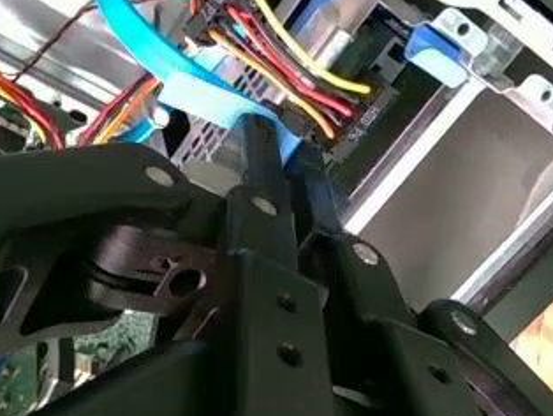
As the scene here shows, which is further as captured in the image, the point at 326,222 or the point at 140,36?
the point at 140,36

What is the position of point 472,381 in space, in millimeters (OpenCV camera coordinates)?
(31, 28, 115)

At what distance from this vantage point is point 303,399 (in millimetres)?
78

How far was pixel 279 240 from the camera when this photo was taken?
117 millimetres

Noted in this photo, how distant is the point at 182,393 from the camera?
0.080 meters

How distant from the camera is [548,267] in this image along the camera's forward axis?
0.217 metres

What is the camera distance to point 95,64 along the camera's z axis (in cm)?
32.6

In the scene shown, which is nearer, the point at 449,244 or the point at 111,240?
the point at 111,240

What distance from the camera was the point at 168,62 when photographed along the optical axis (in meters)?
0.163

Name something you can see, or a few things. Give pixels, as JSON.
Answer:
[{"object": "flat blue data cable", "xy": [118, 7]}]

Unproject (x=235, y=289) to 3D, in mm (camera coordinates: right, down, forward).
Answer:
(-6, 11, 93)

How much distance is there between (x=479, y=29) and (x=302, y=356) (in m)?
0.129

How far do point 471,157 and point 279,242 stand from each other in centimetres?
17.5

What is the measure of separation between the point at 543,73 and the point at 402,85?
0.128 ft

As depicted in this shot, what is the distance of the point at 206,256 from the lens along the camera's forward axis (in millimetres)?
118

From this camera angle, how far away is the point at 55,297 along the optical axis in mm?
106

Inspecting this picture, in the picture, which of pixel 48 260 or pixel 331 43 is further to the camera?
pixel 331 43

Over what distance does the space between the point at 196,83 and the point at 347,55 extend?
55 millimetres
